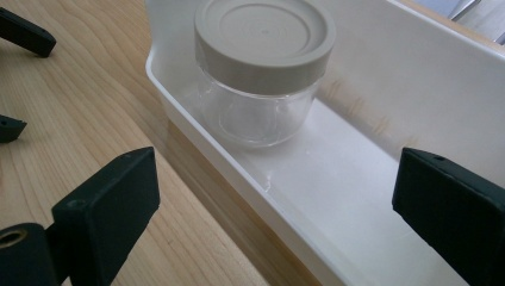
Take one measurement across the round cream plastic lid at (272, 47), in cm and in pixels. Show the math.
Real size ≈ 7.1 cm
Endpoints: (195, 47), (331, 47)
Size in pixels = 331 − 195 = 136 px
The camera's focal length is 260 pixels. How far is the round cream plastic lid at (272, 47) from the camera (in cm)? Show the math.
Depth = focal length × real size / size in pixels = 260 × 7.1 / 136 = 13.6 cm
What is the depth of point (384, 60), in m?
0.19
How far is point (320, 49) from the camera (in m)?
0.13
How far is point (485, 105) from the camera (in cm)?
15.7
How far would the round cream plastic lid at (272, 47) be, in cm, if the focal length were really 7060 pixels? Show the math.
Depth = focal length × real size / size in pixels = 7060 × 7.1 / 136 = 368.6 cm
